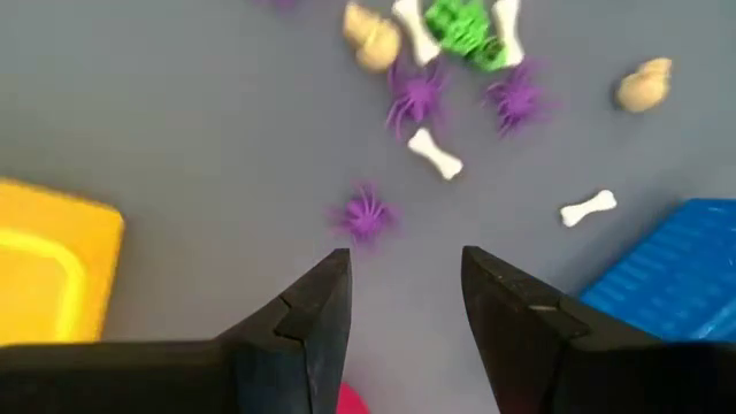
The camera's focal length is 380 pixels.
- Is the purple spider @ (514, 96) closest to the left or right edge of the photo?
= right
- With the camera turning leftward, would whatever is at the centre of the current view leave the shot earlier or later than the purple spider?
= later
